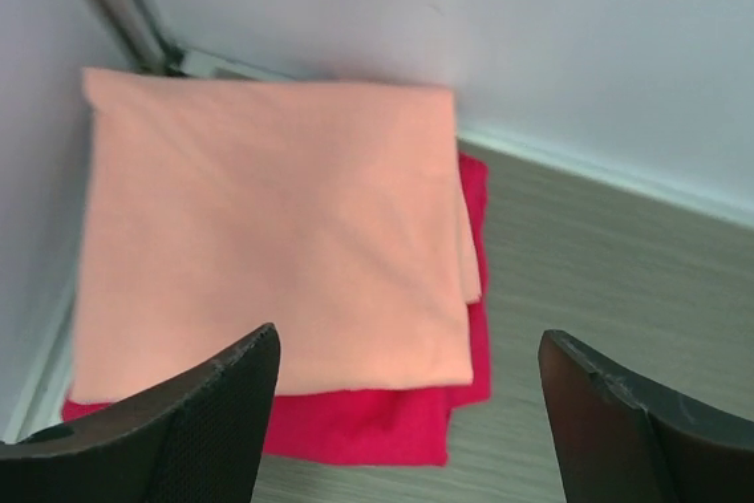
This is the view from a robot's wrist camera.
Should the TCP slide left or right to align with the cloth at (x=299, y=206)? left
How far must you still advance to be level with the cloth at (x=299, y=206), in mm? 168
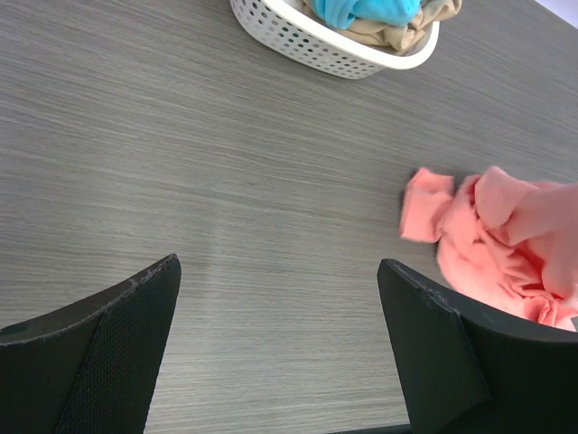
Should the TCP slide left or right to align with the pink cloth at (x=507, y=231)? right
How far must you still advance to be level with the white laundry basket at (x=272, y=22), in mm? 270
